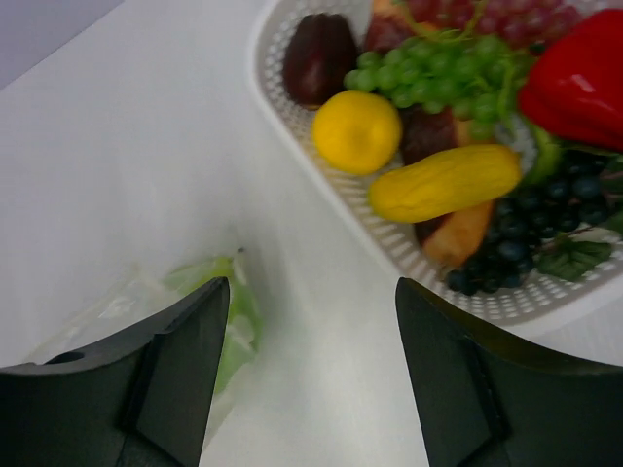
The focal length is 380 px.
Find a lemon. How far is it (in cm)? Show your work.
Pixel: (357, 126)
Endpoints: (313, 121), (398, 143)
Span in the image = √((398 - 313)² + (143 - 121)²) = 88 px
True span ≈ 7.5 cm
Distance = focal length · true span / span in the image = 380 · 7.5 / 88 = 32.4 cm
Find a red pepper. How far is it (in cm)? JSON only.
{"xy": [571, 92], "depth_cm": 23.8}
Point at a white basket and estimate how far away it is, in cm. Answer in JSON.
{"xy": [543, 296], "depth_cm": 27.5}
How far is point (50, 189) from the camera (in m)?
0.58
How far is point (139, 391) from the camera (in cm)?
7.6
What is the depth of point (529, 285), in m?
0.30
